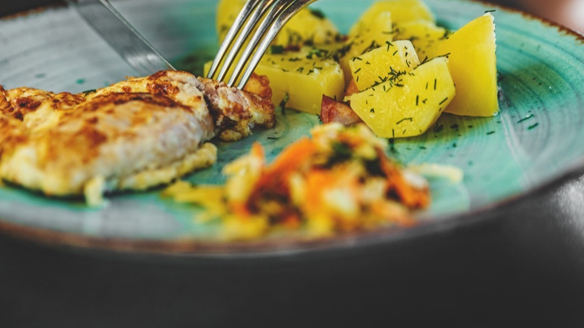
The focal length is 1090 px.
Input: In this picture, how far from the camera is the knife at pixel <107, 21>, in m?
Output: ~0.445 m.
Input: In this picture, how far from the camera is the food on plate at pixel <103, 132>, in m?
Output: ~0.342 m.
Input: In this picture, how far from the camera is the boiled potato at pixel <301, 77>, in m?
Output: ~0.401 m.
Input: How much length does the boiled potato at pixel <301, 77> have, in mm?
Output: ~52 mm.
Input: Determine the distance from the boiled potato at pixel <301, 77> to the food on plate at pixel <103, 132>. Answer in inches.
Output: ~3.6 in.
